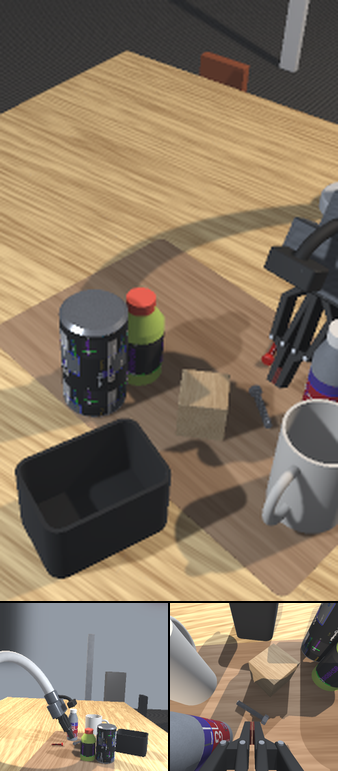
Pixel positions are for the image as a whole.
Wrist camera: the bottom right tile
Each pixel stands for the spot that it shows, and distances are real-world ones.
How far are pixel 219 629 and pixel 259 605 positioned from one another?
123 mm

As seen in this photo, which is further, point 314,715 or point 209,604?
point 209,604

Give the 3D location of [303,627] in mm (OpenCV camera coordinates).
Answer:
(111, -133, 220)

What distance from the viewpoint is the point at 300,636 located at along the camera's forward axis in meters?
0.21

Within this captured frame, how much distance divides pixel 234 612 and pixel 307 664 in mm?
159

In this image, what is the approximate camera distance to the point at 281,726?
142 mm

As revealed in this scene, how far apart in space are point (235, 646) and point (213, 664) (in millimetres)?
60

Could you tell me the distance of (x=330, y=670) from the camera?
128 mm

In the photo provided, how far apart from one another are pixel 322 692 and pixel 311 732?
0.07 m

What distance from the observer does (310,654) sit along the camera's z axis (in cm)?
17.3

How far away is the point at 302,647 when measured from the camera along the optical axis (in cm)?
18.3

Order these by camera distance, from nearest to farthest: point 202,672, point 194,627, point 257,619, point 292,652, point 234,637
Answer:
point 202,672
point 257,619
point 292,652
point 234,637
point 194,627

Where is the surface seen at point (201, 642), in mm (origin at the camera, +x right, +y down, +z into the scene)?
(-116, -99, 219)

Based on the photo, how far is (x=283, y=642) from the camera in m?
0.20

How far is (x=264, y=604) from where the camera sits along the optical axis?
149mm

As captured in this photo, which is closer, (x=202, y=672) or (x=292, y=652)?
(x=202, y=672)

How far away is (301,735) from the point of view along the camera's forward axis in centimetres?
13.6
